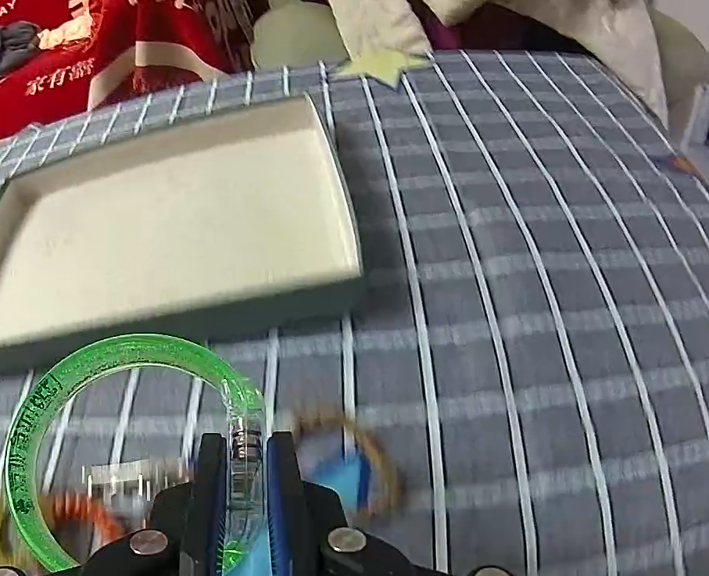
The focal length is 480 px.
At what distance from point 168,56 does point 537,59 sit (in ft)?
2.424

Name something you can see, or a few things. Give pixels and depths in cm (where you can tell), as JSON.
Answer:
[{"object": "brown braided band", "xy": [353, 444]}, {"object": "tray", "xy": [170, 224], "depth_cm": 32.4}, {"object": "green bangle", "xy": [113, 354]}, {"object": "orange coil", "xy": [86, 510], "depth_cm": 18.3}]

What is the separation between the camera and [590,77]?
453 millimetres

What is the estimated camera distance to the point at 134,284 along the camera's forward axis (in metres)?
0.288

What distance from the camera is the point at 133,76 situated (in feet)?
2.874

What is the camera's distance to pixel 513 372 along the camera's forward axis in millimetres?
232

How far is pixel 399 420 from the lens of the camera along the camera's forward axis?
0.221 metres

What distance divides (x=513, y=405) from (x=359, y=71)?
37.8 centimetres

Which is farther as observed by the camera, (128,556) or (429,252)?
(429,252)

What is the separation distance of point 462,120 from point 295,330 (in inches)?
9.83

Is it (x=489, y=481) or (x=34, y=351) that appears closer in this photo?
(x=489, y=481)

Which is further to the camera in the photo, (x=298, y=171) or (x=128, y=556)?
(x=298, y=171)

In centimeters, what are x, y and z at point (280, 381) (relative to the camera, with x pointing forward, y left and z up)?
(23.8, 3.7, -4.7)

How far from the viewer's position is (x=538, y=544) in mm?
176

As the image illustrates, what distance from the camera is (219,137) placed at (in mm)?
383

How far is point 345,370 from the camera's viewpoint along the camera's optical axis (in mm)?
240

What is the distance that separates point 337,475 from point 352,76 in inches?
15.68

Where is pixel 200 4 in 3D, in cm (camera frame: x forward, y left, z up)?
(87.0, 29.1, 62.1)
